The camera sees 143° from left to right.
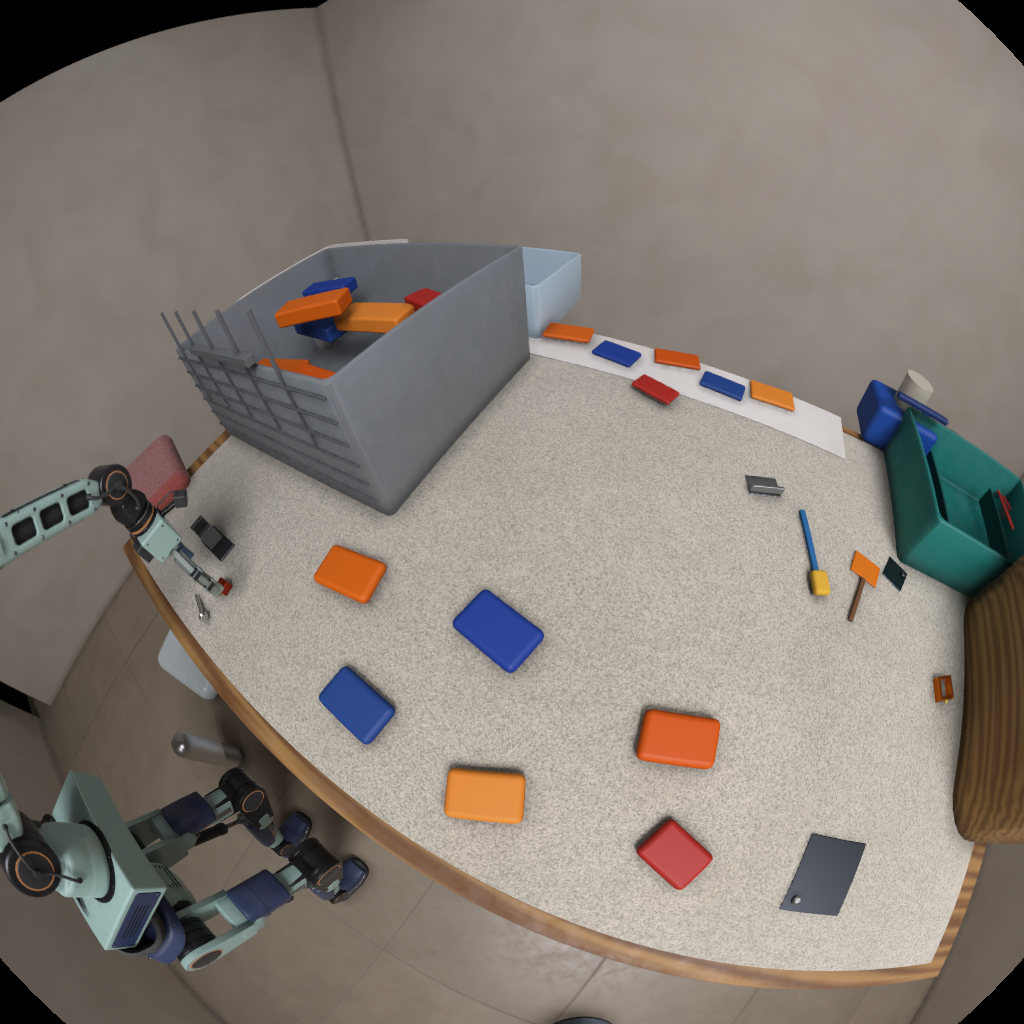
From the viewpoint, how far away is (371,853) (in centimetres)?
93.5

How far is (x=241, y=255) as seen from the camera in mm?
1648

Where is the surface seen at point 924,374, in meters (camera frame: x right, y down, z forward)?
(2.062, -0.687, 1.212)

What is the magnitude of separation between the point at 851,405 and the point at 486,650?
2.269 meters

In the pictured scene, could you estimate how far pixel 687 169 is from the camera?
124.5cm

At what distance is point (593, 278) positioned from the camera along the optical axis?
6.392 ft

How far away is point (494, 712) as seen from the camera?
54.9 cm

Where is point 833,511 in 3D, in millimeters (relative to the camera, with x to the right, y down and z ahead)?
(692, -1, 692)

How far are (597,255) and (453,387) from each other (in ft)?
5.259

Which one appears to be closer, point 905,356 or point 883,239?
point 883,239

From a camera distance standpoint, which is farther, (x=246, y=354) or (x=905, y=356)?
(x=905, y=356)

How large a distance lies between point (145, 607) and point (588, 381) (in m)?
2.359

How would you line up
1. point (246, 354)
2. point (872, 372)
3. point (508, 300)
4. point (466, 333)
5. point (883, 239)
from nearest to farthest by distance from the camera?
point (246, 354) < point (466, 333) < point (508, 300) < point (883, 239) < point (872, 372)

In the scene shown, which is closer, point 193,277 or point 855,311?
point 855,311

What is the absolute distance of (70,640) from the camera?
1283 mm

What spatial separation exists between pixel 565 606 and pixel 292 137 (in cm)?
287.8

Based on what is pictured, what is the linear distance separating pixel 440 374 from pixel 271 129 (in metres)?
2.365

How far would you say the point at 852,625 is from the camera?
0.546 m

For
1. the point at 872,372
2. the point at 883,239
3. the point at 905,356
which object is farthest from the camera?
the point at 872,372

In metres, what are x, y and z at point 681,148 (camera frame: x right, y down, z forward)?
(0.740, -1.587, 1.176)

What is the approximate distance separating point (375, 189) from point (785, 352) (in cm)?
266.7

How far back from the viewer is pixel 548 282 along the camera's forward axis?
1.024 m

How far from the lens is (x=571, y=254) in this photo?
115.7 centimetres
